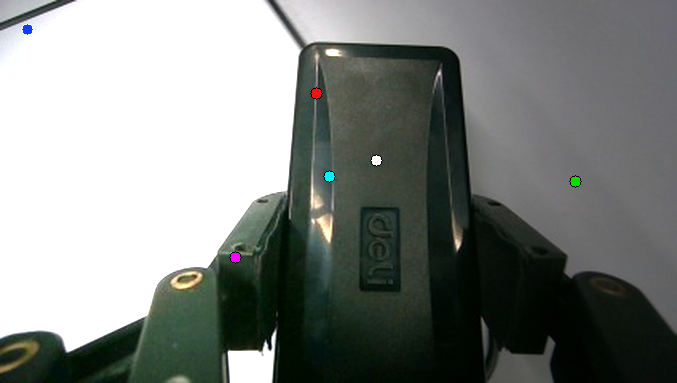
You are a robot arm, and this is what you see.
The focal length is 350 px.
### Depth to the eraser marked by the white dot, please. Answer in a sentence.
Measured from the camera, the eraser marked by the white dot is 3.3 in away.

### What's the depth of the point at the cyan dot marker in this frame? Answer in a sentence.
The point at the cyan dot marker lies at roughly 3.2 in from the camera.

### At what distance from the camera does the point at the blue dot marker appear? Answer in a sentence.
The z-distance from the camera to the point at the blue dot marker is 5.7 in.

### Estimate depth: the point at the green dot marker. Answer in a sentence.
From the viewpoint of this photo, the point at the green dot marker is 5.1 in away.

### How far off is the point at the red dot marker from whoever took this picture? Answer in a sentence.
The distance from the camera to the point at the red dot marker comes out to 3.5 in.

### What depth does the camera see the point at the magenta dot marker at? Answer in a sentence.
In camera coordinates, the point at the magenta dot marker has a depth of 2.4 in.

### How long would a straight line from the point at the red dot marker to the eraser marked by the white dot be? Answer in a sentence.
A string stretched from the point at the red dot marker to the eraser marked by the white dot would measure 0.9 in.

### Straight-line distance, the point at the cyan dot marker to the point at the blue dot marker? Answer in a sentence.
Measured in 3D, the distance from the point at the cyan dot marker to the point at the blue dot marker is 6.1 in.

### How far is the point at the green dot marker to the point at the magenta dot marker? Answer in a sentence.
The real-world distance between the point at the green dot marker and the point at the magenta dot marker is approximately 5.1 in.

